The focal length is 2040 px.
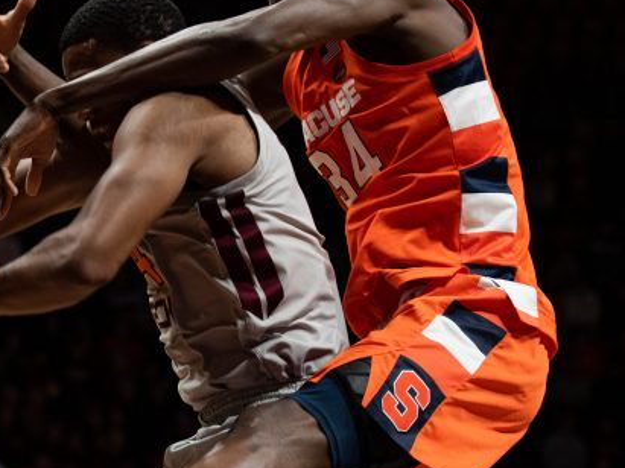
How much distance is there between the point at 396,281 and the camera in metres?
4.33

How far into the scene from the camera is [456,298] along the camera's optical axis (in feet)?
13.9

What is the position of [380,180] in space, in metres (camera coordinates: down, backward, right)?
(-0.12, -4.49, 0.15)

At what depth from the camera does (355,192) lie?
4.59m

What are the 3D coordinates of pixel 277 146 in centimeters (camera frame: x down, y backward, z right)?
(-19, -444, -8)

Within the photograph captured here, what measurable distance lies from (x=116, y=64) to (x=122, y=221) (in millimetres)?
401

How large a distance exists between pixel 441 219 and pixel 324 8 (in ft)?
1.73

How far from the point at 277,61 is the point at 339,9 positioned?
0.67 m

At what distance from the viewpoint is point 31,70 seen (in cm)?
495

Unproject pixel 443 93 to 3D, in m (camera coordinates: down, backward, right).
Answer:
(-0.30, -4.41, 0.28)

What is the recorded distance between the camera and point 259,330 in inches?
167

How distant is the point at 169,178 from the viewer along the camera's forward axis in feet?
13.3

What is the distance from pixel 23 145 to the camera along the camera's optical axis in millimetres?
4157

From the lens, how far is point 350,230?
14.9 ft

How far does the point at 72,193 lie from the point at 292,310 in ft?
2.36

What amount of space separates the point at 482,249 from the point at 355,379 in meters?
0.48

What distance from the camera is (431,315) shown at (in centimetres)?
418

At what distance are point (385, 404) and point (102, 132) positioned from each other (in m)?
0.98
